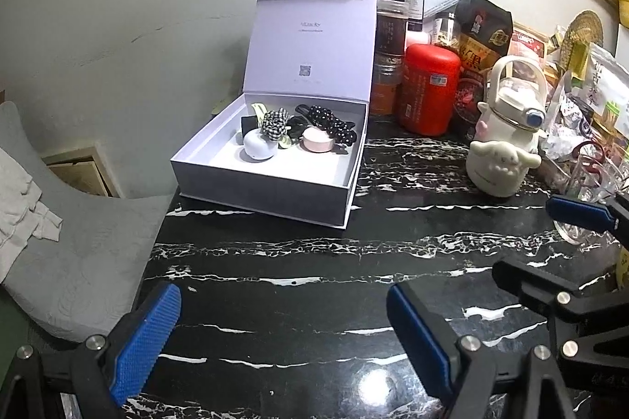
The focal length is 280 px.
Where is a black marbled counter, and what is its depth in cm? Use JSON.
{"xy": [294, 276], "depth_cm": 27.6}
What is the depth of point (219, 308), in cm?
25.3
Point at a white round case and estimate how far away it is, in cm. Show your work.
Pixel: (259, 145)
Edges: (244, 136), (273, 156)
Apparent span = √((273 - 244)² + (156 - 136)²) = 35 px
Actual span ≈ 5.2 cm
Depth = focal length · actual span / apparent span = 280 · 5.2 / 35 = 41.6 cm
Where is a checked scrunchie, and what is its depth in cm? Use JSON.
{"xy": [272, 124], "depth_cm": 38.8}
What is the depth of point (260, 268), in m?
0.285
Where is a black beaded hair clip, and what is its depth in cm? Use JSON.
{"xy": [330, 121], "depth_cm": 41.5}
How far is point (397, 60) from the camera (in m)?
0.434
